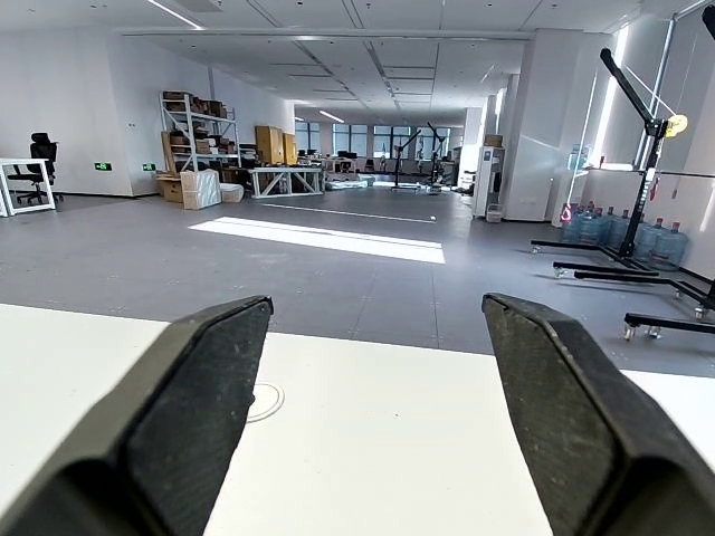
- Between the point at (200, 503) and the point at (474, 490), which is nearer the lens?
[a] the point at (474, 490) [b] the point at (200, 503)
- b
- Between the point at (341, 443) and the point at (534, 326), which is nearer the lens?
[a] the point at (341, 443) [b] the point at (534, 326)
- b
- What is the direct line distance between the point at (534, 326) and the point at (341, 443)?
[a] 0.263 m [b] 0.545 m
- a
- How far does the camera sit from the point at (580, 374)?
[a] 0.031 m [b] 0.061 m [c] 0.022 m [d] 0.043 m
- b
